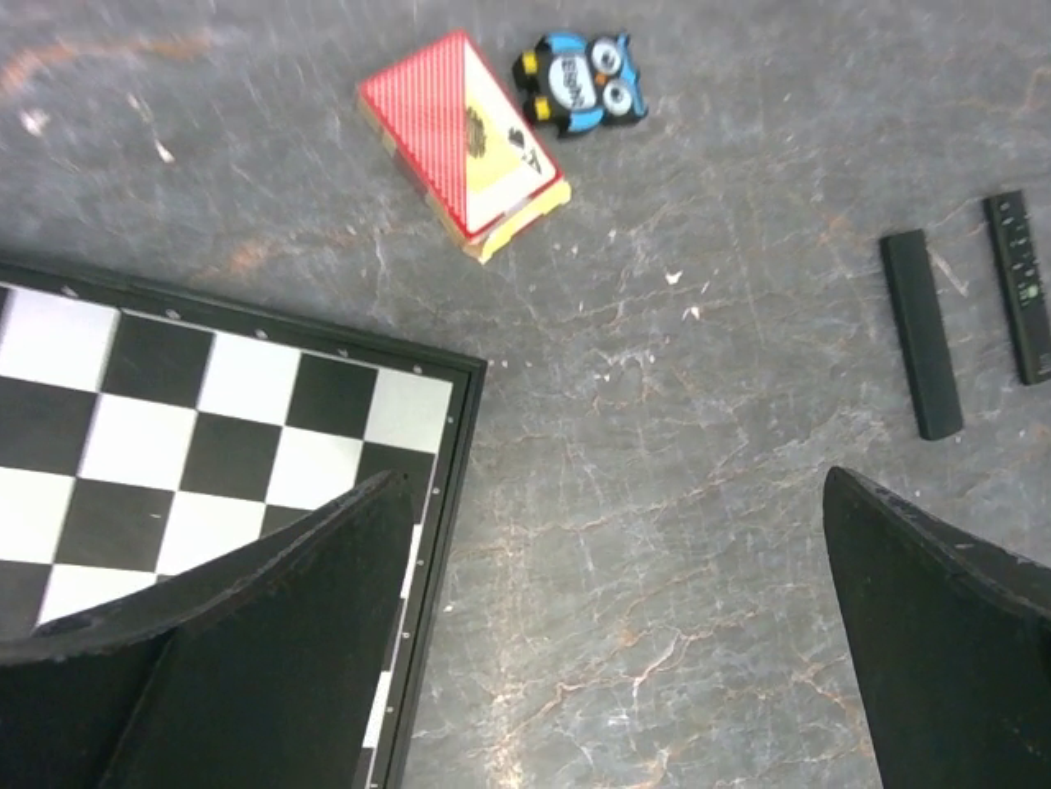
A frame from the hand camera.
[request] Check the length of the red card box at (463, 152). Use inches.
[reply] Roughly 4 in at its longest.
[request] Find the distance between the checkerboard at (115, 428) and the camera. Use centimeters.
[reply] About 29 cm from the camera.
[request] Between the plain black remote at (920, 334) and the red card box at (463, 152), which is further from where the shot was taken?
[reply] The plain black remote is farther.
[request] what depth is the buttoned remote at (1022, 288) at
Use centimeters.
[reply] 55 cm or so.
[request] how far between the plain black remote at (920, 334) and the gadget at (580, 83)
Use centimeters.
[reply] 29 cm or so.
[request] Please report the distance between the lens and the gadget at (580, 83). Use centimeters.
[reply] It's about 39 cm away.
